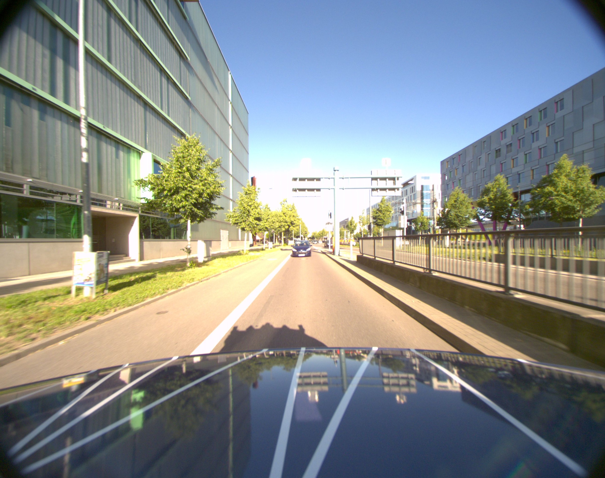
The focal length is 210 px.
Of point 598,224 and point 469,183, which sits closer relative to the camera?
point 598,224

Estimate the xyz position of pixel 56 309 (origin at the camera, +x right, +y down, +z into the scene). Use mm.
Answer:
(-5988, 1640, 5147)

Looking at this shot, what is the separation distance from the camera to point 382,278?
7891 millimetres

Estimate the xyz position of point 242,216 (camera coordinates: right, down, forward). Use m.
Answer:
(-5.83, -2.39, 20.36)

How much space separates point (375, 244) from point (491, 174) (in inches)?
2533

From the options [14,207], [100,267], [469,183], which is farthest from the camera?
[469,183]

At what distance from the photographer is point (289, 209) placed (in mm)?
50817

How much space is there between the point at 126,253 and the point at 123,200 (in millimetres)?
3373

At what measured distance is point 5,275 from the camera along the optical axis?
7.63 m

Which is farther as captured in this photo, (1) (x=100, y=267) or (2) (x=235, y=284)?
(2) (x=235, y=284)

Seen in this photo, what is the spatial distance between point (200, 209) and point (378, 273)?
933cm

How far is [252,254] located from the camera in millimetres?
22383

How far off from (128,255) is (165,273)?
5.80 m

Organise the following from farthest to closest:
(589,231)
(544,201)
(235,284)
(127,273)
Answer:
(589,231) → (544,201) → (127,273) → (235,284)

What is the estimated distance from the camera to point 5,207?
10182mm

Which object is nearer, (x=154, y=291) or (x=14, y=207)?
(x=154, y=291)

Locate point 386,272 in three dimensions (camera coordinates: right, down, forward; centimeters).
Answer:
(304, 112, 779)

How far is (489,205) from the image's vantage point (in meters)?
40.4

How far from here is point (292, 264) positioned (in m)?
14.5

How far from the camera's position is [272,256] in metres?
22.1

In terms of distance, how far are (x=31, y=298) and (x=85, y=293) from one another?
1561mm

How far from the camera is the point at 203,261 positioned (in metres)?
13.6

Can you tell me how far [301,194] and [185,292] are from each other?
1366cm
